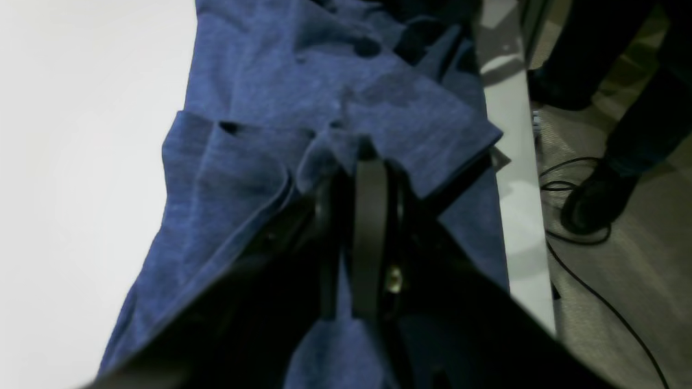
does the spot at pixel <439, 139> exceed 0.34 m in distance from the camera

no

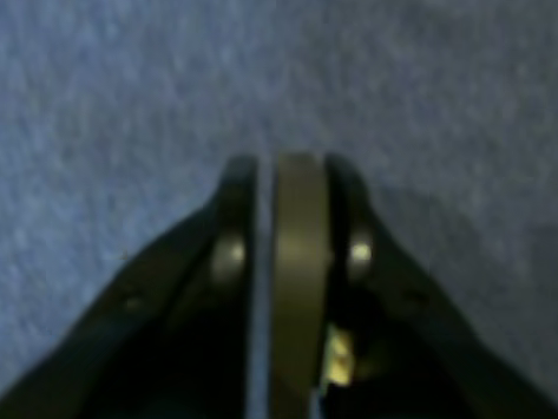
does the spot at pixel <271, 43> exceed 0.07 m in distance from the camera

yes

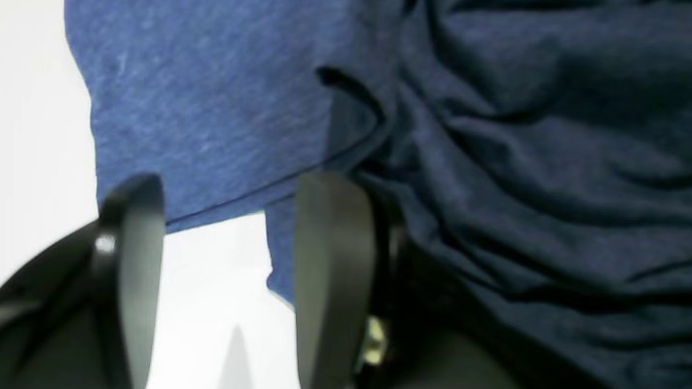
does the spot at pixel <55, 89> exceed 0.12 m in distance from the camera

yes

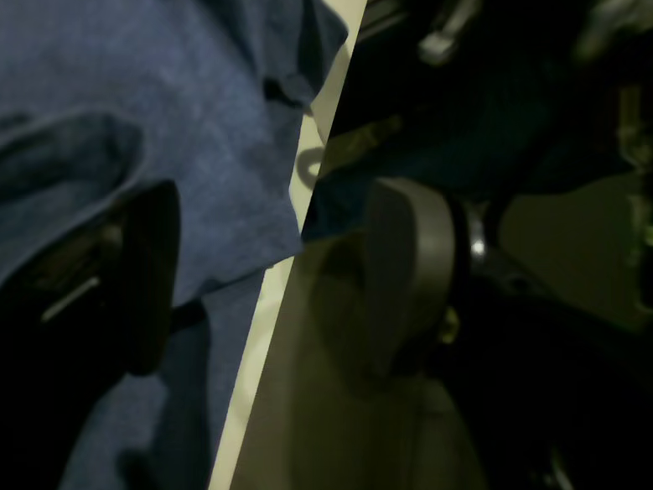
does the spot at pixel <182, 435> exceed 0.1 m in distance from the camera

yes

